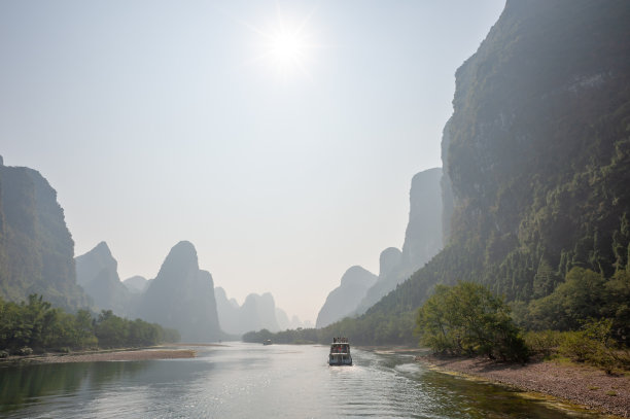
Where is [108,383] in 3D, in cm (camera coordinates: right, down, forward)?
(-2966, 2500, 5256)

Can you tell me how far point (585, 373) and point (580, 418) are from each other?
19383mm

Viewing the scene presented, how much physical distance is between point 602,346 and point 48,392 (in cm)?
6498

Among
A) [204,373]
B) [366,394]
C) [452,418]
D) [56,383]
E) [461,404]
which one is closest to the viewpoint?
[452,418]

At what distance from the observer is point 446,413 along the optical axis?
30.6 metres

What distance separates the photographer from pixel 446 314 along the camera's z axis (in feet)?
249

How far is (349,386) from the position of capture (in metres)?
48.5

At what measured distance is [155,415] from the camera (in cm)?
3253

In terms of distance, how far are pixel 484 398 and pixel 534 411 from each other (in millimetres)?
6543

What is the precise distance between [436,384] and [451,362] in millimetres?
27628

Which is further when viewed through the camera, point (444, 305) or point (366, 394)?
point (444, 305)

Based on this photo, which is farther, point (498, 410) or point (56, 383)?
point (56, 383)

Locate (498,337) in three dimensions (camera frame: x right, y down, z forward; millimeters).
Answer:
(29968, 20818, 59656)

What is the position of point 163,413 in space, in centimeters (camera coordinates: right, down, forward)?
(-1383, 1856, 3331)

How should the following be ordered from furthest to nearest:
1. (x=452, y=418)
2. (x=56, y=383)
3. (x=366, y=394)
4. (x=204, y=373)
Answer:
(x=204, y=373) → (x=56, y=383) → (x=366, y=394) → (x=452, y=418)

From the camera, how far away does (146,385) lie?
51.3 m

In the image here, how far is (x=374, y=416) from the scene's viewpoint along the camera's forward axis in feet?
101

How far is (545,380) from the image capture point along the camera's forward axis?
140 feet

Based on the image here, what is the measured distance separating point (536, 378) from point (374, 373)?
26.8m

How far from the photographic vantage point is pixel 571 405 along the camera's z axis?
103ft

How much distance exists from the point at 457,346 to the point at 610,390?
154 ft

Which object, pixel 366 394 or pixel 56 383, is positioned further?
pixel 56 383

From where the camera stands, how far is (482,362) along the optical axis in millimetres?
62969
